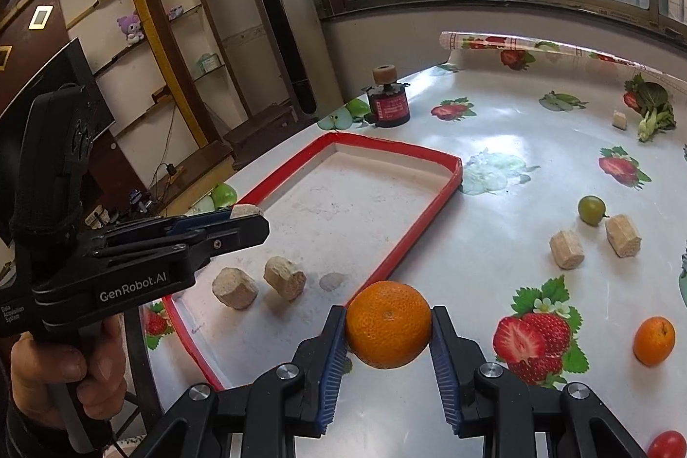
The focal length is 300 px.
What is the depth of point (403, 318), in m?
0.106
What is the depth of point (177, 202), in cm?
143.4
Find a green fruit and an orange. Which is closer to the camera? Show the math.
Green fruit: at (591, 210), depth ≈ 22.1 cm
Orange: at (388, 324), depth ≈ 10.5 cm
Comparison: 10.5 < 22.1
Closer to the camera: orange
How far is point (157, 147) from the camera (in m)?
1.521
